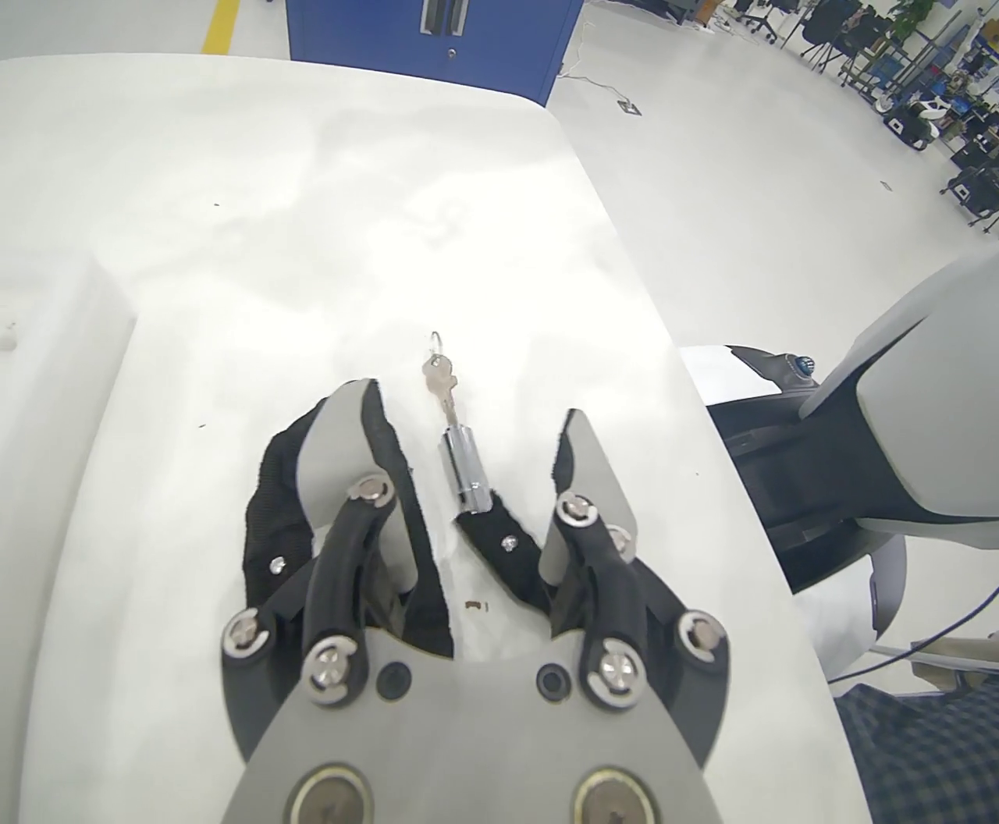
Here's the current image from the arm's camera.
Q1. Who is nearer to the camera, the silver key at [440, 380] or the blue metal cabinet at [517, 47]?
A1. The silver key

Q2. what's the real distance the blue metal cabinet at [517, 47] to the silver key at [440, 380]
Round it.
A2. 102 centimeters

